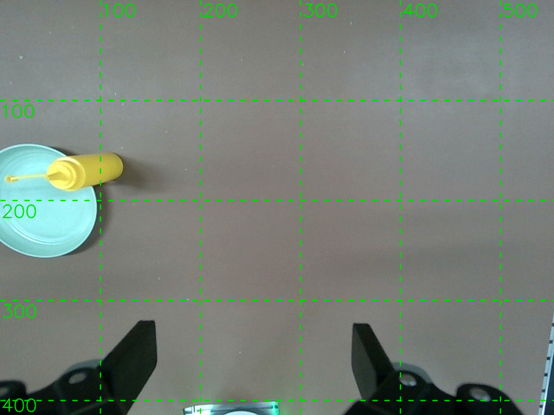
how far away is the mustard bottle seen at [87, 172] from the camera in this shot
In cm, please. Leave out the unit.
46.3
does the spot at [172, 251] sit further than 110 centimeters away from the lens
no
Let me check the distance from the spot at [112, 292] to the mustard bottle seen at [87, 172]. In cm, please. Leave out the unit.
27.6
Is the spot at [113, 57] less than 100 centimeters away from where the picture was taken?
yes
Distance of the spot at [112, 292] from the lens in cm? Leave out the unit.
63.4
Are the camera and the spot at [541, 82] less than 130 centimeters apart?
yes
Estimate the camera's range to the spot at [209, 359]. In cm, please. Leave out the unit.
67.2
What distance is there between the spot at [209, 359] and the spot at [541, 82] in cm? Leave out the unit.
80.3
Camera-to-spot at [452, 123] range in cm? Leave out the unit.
59.1
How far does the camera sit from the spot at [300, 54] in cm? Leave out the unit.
55.8
